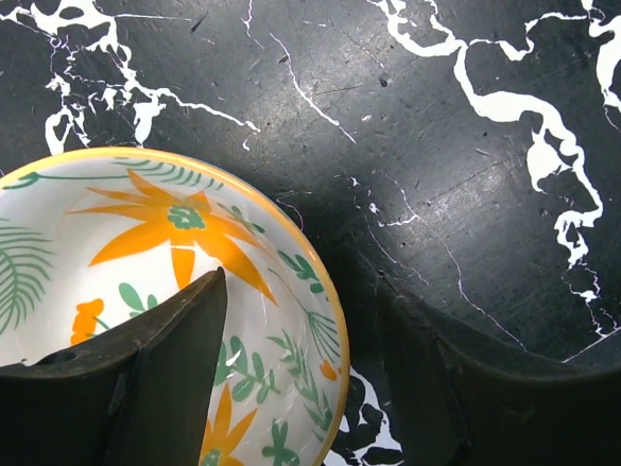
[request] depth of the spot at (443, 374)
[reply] Around 7.6cm
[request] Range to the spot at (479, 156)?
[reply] Around 16.6cm
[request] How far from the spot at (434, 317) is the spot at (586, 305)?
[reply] Around 11.2cm
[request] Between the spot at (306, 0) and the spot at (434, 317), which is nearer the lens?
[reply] The spot at (434, 317)
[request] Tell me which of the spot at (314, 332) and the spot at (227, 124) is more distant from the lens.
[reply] The spot at (227, 124)
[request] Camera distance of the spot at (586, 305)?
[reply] Around 17.4cm
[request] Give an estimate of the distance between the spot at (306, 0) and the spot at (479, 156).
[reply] Around 9.1cm
